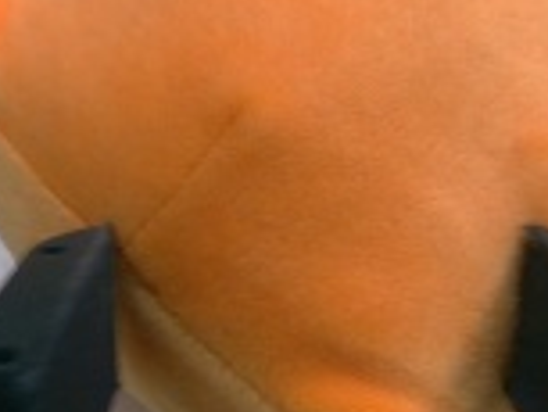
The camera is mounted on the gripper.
(1) From where the camera is, is the spot at (166, 410) the more distant one compared to the spot at (87, 331)? Format: JSON
Solution: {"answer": true}
(2) Please determine how far apart the spot at (66, 177) and the spot at (467, 102) are. [cm] Format: JSON
Solution: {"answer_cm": 5.7}
(3) What is the depth value of the spot at (284, 331) (cm)? Format: JSON
Solution: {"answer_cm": 11.0}
